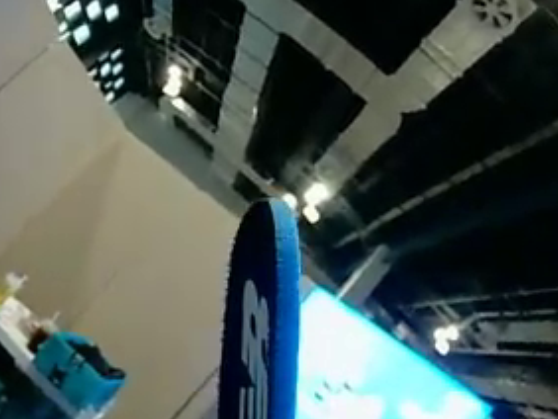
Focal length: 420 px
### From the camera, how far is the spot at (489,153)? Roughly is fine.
542 centimetres from the camera.

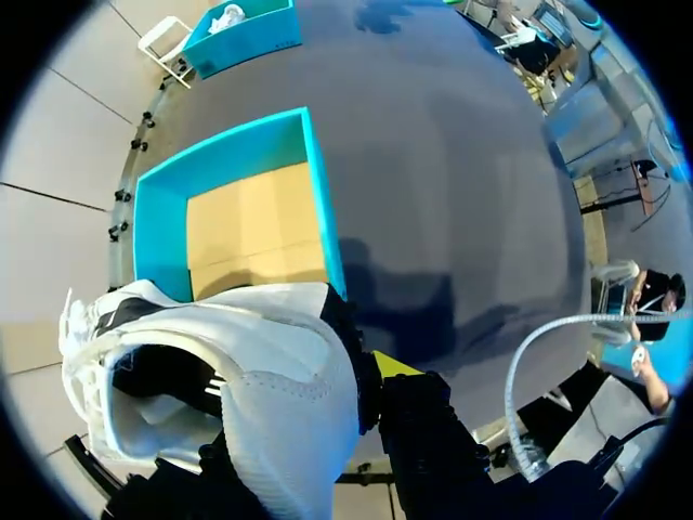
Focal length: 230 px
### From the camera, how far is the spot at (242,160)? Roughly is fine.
31 centimetres from the camera.

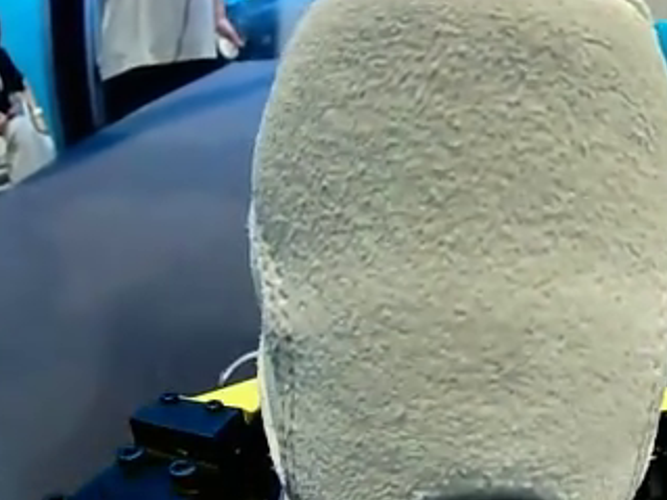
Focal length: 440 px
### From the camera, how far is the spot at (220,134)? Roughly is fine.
44 centimetres from the camera.

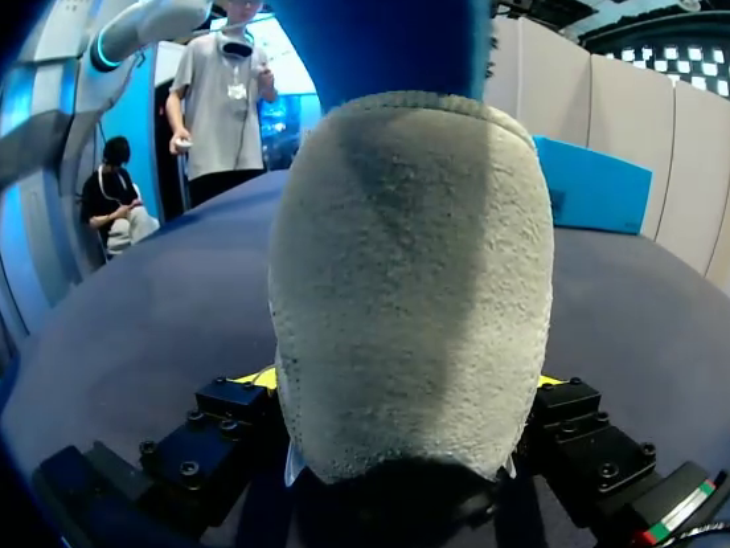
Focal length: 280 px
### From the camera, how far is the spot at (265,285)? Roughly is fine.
23 centimetres from the camera.

